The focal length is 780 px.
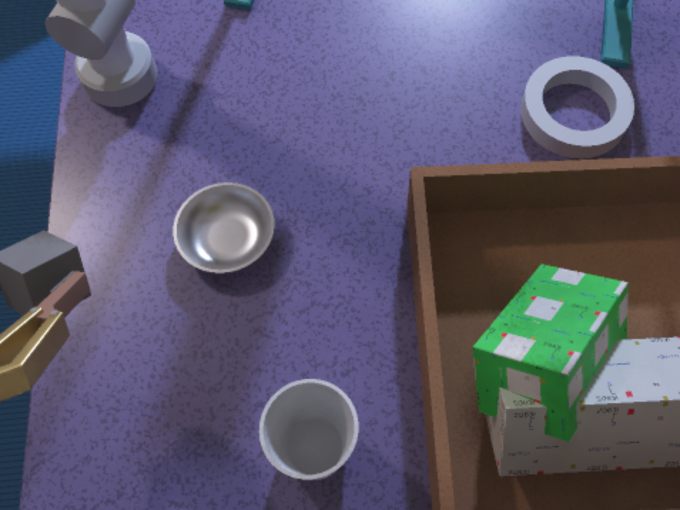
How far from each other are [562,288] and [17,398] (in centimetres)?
131.6

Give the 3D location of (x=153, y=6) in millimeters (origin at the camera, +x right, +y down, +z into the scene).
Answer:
(-209, -279, 876)

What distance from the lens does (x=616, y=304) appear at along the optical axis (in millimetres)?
614

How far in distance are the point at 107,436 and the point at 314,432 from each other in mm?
176

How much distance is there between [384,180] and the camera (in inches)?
30.55

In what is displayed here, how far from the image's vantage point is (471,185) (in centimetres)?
70.9

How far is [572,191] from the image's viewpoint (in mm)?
725

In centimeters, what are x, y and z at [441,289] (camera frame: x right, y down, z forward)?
(9.4, 3.2, 72.3)

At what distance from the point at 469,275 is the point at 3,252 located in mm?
395

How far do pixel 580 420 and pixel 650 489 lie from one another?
0.391 feet

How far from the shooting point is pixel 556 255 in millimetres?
733

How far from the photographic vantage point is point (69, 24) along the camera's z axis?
71.3 cm

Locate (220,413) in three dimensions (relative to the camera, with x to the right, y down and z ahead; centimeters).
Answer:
(-10.3, 13.7, 68.6)

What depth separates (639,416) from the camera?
584 mm

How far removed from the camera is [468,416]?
67.4 centimetres

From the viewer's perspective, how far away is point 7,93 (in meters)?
1.94
